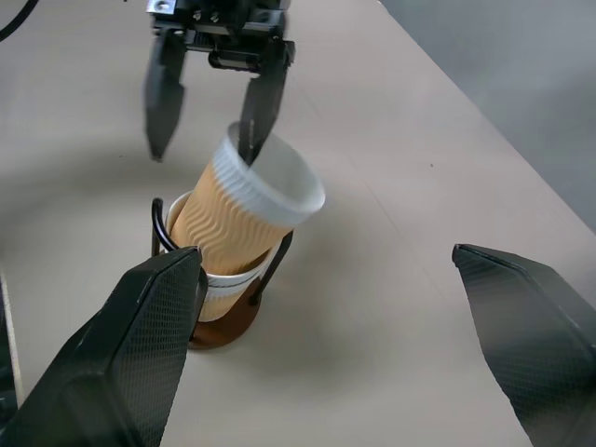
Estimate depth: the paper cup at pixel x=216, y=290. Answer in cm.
24.8 cm.

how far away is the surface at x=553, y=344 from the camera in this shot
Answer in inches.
2.6 in.

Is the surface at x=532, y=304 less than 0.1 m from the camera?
Yes.

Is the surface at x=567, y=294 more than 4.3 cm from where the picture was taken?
Yes.

